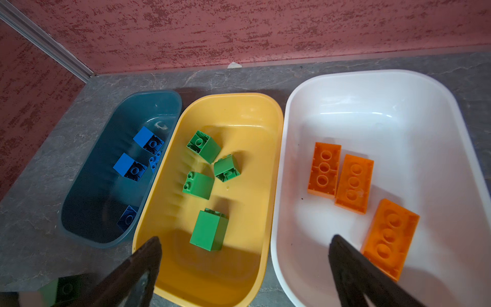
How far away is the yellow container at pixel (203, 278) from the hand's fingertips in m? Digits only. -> 0.168
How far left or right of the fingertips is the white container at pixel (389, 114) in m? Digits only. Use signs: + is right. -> 0.205
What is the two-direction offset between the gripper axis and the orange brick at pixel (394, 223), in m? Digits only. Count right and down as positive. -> 0.160, 0.057
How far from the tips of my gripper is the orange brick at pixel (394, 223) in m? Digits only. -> 0.181
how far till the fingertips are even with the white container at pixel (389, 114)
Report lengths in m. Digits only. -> 0.167
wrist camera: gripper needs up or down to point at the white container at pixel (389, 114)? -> up
